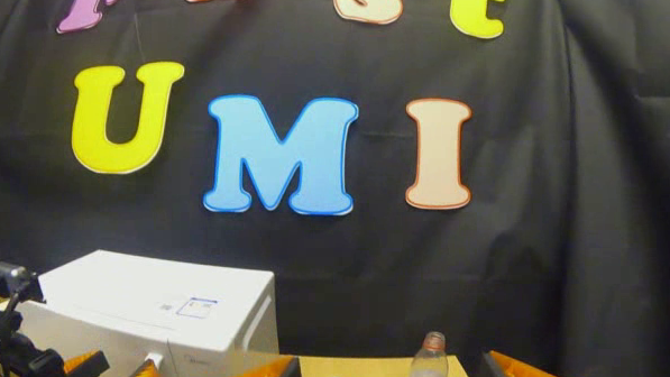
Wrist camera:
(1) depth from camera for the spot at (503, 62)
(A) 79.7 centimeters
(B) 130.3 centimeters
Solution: A
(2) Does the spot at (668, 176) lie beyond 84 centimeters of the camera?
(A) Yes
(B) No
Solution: B
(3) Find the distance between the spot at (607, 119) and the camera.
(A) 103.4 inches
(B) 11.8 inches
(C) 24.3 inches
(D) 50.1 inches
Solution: C
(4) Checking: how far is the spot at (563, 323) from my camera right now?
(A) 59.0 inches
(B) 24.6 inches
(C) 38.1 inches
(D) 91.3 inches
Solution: B
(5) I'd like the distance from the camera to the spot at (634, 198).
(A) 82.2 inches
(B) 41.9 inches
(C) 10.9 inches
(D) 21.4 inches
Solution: D
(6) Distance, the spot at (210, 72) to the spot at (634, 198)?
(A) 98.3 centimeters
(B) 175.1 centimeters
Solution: A
